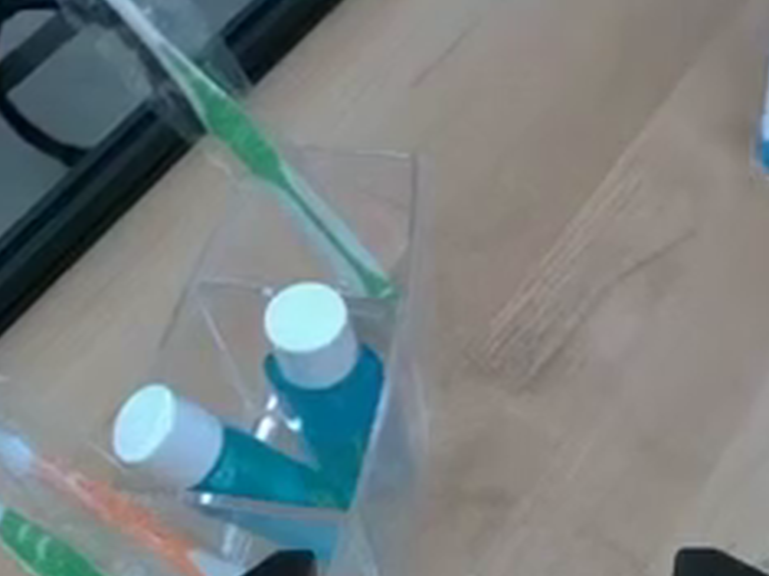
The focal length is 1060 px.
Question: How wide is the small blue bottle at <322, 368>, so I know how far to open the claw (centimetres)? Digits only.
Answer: 2.8

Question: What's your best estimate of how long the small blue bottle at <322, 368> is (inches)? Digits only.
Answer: 1.9

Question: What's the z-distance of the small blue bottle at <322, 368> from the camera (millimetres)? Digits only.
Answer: 283

